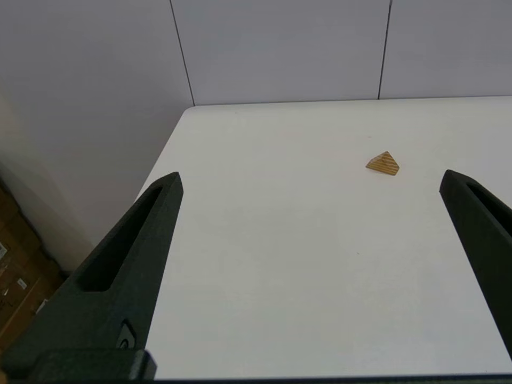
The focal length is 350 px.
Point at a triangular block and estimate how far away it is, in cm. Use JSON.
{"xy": [384, 164], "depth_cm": 54.3}
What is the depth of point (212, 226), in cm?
45.6
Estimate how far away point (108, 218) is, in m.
0.948
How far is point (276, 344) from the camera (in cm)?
33.1
